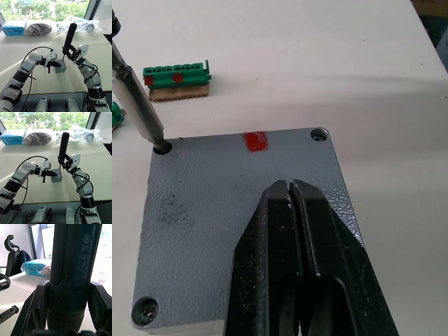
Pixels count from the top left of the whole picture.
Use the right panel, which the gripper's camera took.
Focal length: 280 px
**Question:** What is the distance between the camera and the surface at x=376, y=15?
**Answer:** approximately 11.4 inches

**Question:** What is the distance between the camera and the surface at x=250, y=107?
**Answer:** approximately 8.1 inches

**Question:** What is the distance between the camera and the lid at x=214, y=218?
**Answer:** approximately 3.9 inches

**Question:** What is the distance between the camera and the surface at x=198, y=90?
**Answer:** approximately 8.2 inches

